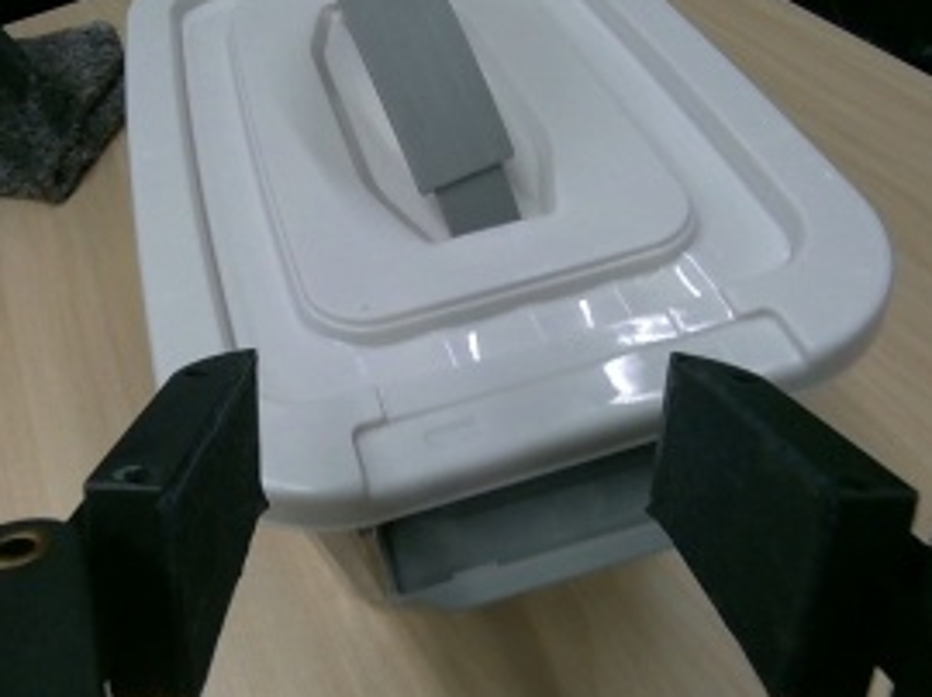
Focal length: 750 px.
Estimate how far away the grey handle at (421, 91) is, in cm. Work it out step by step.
Actual size ≈ 2.4 cm
Endpoints: (385, 108), (477, 67)
Apparent size = √((477 - 385)² + (108 - 67)²) = 101 px
Distance from the camera = focal length · actual size / apparent size = 750 · 2.4 / 101 = 17.8 cm
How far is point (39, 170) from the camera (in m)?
0.41
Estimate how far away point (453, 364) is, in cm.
16.4
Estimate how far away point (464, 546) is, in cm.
16.0
